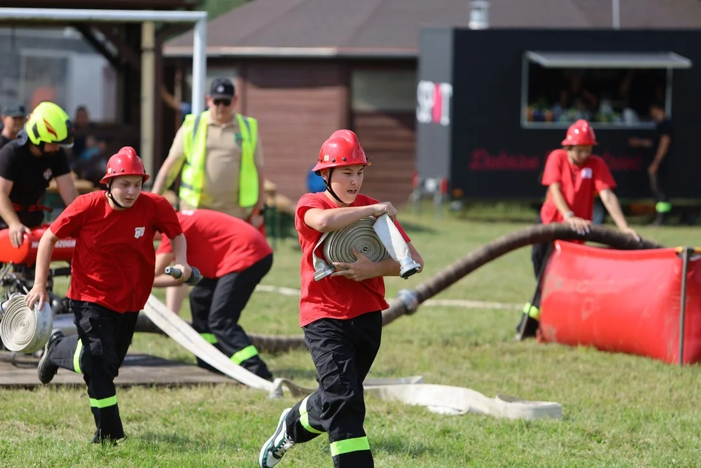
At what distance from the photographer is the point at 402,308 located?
1820 centimetres

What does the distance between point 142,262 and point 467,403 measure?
2.63 meters

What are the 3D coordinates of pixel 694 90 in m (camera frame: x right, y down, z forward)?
(6.67, -2.77, 41.97)

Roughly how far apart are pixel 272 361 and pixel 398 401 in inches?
122

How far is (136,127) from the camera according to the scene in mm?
34719

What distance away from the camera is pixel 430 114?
42250 mm

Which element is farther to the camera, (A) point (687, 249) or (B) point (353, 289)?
(A) point (687, 249)

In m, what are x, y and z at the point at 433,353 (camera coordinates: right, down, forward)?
(0.70, 1.01, 18.30)

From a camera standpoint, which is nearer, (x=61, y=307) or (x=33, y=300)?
(x=33, y=300)

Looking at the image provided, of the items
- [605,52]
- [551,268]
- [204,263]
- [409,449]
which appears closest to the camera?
[409,449]

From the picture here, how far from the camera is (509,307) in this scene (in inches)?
926

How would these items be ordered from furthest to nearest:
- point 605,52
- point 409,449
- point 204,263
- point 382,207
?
point 605,52 > point 204,263 > point 409,449 > point 382,207

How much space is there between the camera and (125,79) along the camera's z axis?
1511 inches

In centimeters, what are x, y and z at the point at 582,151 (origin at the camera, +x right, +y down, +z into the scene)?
(209, -74, 1952)

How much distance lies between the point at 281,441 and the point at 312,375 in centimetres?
552

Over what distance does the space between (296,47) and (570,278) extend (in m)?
27.1

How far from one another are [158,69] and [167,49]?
15.3m

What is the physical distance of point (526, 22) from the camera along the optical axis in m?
47.3

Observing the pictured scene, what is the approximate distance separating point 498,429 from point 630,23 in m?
36.3

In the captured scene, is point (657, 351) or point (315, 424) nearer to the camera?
point (315, 424)

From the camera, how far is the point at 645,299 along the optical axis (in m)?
17.5

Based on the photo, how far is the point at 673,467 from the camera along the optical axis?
11.7m

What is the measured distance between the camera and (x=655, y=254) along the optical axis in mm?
17672
